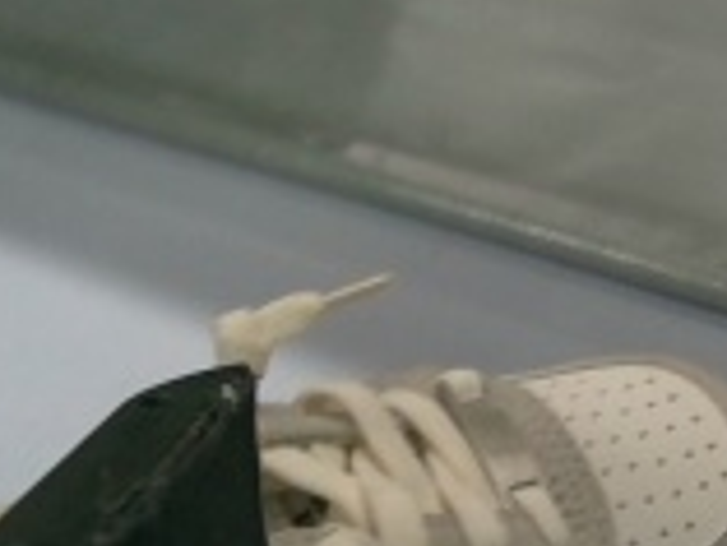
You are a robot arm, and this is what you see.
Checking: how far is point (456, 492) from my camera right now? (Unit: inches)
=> 5.8
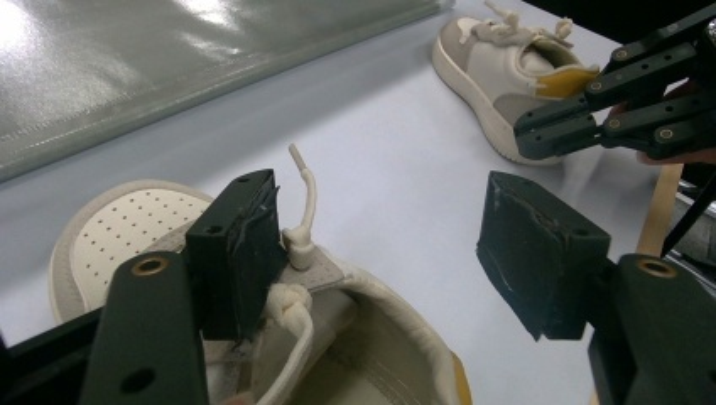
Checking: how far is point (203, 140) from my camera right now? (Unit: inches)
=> 8.6
